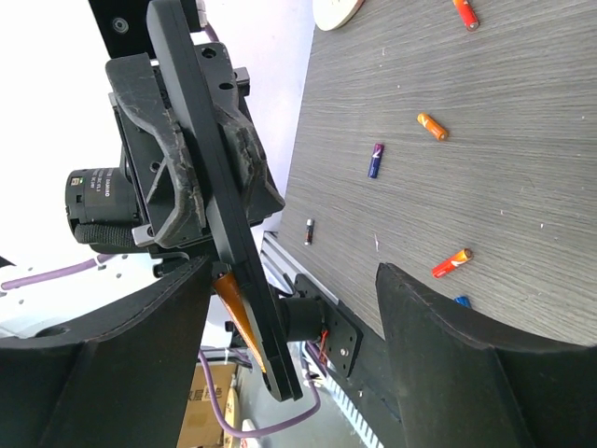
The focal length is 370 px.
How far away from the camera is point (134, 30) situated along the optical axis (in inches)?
8.21

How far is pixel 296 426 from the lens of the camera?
0.590m

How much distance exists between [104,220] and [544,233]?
0.314 meters

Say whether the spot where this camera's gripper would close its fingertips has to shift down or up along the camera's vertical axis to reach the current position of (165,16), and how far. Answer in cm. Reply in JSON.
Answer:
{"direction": "up", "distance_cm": 8.7}

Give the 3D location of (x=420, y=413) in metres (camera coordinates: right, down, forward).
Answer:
(0.032, 0.051, 0.097)

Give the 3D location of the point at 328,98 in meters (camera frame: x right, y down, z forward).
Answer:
(0.047, -0.202, 0.590)

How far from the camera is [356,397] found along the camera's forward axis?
453mm

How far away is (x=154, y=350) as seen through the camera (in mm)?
92

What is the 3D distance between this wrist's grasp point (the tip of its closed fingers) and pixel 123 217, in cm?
16.1

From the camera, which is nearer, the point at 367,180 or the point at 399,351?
the point at 399,351

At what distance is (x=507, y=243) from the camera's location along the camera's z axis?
28.9 centimetres

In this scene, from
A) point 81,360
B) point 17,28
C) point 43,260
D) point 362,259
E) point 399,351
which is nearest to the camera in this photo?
point 81,360

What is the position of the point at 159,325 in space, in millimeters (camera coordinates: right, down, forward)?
(-37, 27, 95)

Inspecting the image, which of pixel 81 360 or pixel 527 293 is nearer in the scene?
pixel 81 360

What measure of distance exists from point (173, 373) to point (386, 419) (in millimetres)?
365

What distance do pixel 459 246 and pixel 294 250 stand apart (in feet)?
1.214

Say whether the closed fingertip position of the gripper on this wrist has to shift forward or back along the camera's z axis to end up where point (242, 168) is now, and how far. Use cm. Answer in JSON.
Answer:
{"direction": "back", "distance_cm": 3.0}

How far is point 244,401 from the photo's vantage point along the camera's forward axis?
0.826 metres

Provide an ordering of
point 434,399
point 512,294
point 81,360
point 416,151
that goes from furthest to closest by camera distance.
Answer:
point 416,151, point 512,294, point 434,399, point 81,360

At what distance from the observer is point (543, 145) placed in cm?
26.9

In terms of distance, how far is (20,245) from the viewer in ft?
2.068

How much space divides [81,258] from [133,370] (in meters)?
0.300

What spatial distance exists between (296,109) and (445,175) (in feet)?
1.510

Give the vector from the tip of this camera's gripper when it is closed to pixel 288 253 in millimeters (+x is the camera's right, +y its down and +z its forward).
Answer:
(-18, 38, 538)

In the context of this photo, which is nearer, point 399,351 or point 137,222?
point 399,351

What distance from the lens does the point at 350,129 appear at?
52.2cm

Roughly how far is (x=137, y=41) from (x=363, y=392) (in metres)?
0.424
